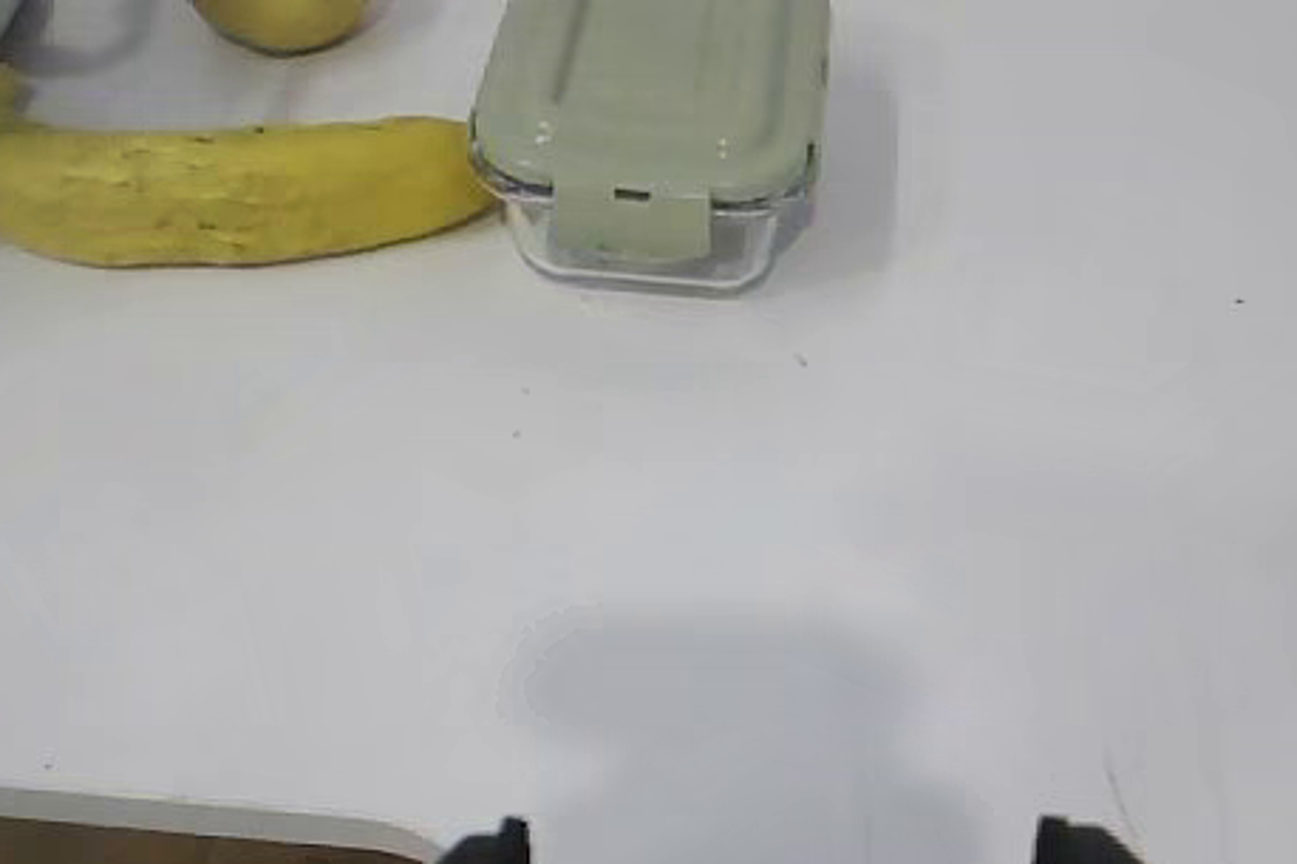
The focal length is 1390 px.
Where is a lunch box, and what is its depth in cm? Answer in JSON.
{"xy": [649, 131], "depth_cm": 41.6}
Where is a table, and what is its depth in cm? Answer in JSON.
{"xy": [1236, 508], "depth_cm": 42.4}
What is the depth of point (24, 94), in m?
0.507
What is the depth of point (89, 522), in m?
0.397
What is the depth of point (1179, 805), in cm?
36.3
